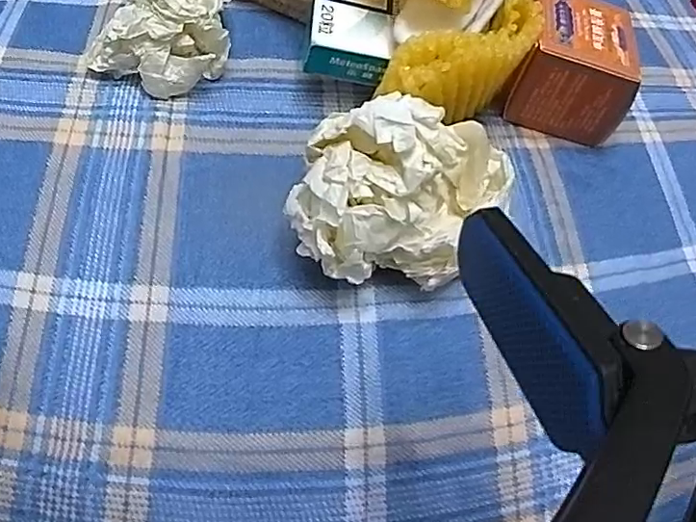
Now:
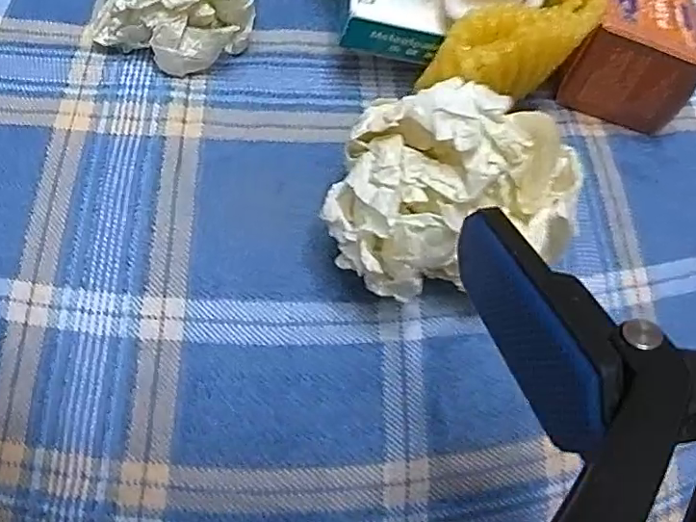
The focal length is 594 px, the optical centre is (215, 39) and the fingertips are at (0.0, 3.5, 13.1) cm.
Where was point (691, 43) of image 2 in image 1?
[626, 62]
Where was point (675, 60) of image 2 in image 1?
[610, 77]
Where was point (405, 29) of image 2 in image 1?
[360, 55]
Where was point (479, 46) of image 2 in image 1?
[419, 66]
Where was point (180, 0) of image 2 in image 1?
[164, 32]
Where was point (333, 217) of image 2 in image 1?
[293, 211]
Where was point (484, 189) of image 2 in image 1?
[421, 186]
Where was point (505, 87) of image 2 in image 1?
[447, 102]
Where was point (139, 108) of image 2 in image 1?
[128, 126]
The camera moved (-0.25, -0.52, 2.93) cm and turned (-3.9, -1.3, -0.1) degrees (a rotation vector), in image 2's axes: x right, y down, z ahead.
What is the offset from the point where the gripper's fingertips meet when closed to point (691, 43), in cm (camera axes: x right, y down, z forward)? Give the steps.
Same point in image 1: (626, 62)
Lens distortion: too large to triangulate
Estimated depth ≈ 15.8 cm
Right of the camera ≈ 16.7 cm
Down from the camera ≈ 0.1 cm
From the fingertips = (right, down, depth) - fingertips = (16.7, 0.1, 15.8) - (0.0, 3.5, 13.1) = (16.7, -3.4, 2.7) cm
Would closing now pinch that exact spot? no
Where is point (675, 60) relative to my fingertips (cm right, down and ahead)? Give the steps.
Same point in image 1: (610, 77)
Lens distortion: too large to triangulate
Estimated depth ≈ 15.8 cm
Right of the camera ≈ 15.8 cm
Down from the camera ≈ 0.7 cm
From the fingertips = (right, down, depth) - fingertips = (15.8, 0.7, 15.8) - (0.0, 3.5, 13.1) = (15.8, -2.8, 2.7) cm
Would closing now pinch that exact spot? no
